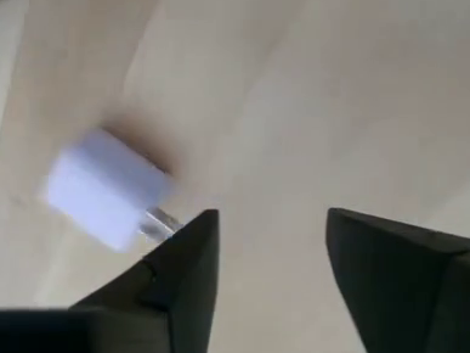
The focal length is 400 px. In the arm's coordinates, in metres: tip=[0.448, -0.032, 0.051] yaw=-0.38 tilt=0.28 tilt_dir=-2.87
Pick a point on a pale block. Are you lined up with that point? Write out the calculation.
Pale block: pixel (107, 195)
Where the gripper would land: (301, 131)
Error right in the picture ≈ -0.086 m
Error up in the picture ≈ -0.035 m
Picture right, in the arm's axes = (cos(yaw), sin(yaw)) = (cos(-0.38), sin(-0.38)) = (0.929, -0.371)
Picture up, in the arm's axes = (-sin(yaw), cos(yaw)) = (0.371, 0.929)
Move = error right · picture right + error up · picture up = -0.086 · (0.929, -0.371) + (-0.035) · (0.371, 0.929) = (-0.093, -0.001) m
Goal = tip + move = (0.448, -0.032) + (-0.093, -0.001) = (0.355, -0.033) m
Length of the move = √((-0.093)² + (-0.001)²) = 0.093 m
Lined up (within 0.02 m)? 0.093 ≥ 0.02, so no
